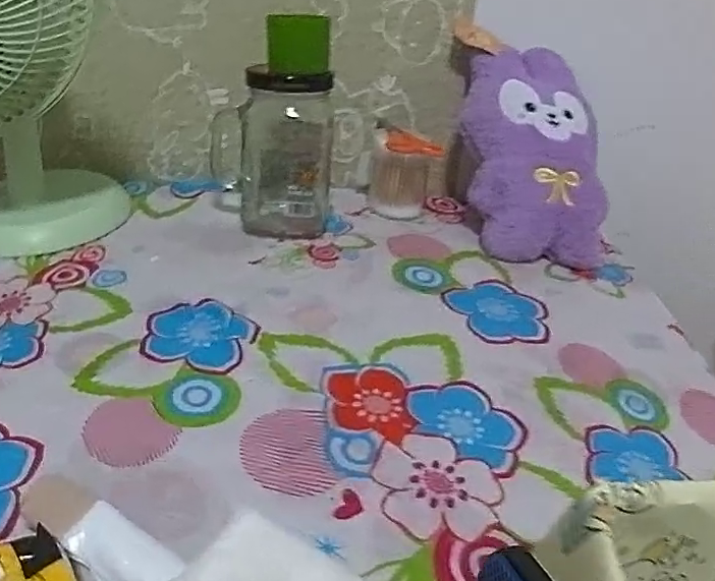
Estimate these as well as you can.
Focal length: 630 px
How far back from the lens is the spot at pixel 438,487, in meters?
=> It's about 0.300 m away.
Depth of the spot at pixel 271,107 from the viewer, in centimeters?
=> Roughly 47.8 cm from the viewpoint.
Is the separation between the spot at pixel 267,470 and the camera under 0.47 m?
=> yes
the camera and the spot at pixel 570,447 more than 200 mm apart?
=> yes
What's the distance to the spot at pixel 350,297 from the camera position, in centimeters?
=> Looks like 45.5 cm.
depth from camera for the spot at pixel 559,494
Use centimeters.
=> The spot at pixel 559,494 sits about 30.7 cm away.
